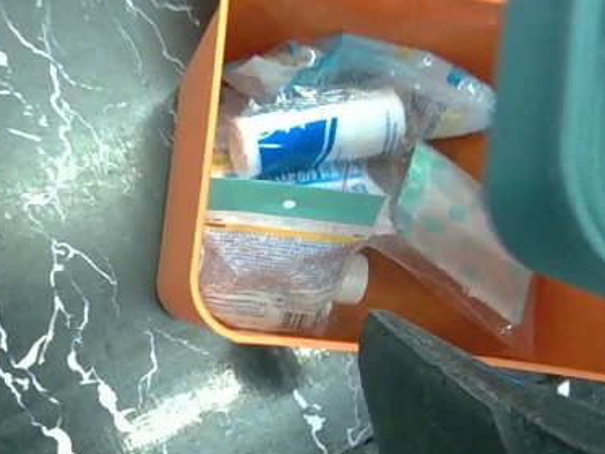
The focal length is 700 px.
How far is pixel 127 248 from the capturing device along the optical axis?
37.6cm

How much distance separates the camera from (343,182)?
357 millimetres

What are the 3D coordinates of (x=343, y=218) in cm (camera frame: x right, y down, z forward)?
(1.6, -0.4, 31.3)

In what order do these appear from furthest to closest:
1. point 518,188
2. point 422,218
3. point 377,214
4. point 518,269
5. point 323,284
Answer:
point 518,269 > point 422,218 > point 323,284 > point 377,214 > point 518,188

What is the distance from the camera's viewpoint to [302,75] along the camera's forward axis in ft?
1.12

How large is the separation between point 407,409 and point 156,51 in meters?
0.31

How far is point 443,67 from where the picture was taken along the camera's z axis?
0.37 meters

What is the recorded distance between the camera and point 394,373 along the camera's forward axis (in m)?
0.13

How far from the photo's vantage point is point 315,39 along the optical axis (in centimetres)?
35.6

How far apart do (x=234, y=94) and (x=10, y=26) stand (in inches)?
5.30

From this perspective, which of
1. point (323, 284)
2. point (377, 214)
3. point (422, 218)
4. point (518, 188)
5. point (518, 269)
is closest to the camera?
point (518, 188)

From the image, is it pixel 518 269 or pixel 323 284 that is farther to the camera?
pixel 518 269

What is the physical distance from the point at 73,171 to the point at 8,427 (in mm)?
141

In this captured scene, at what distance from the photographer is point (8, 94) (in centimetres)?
36.2

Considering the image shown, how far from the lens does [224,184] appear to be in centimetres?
29.7

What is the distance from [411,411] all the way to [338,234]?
0.20m

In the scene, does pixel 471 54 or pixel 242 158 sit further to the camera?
pixel 471 54

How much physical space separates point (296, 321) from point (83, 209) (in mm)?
130

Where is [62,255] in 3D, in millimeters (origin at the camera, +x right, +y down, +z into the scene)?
(-129, 15, 363)

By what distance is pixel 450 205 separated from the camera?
375 mm

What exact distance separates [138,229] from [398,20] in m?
0.17

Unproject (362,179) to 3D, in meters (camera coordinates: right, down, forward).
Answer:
(0.028, -0.024, 0.362)

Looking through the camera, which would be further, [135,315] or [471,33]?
[135,315]
